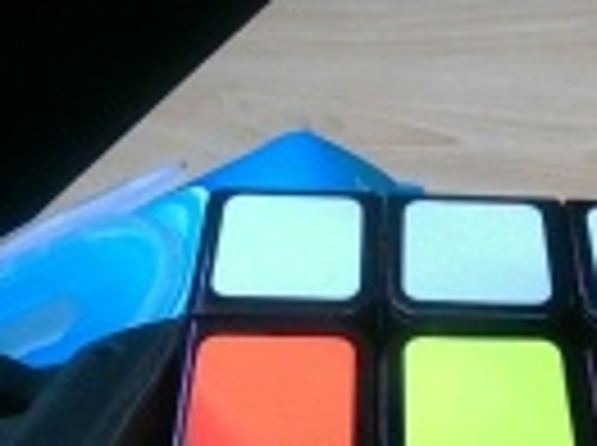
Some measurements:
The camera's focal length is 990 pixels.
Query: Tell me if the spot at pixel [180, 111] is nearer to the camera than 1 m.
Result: Yes.
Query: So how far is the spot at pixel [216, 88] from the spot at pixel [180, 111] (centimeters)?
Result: Close to 2.4 cm.
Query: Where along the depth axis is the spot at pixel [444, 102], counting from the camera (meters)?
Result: It's 0.436 m away.
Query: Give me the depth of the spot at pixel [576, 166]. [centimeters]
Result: 35.5 cm, roughly.
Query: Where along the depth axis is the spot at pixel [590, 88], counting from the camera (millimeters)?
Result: About 390 mm from the camera.
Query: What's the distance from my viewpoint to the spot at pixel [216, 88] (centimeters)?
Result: Somewhere near 56.7 cm.
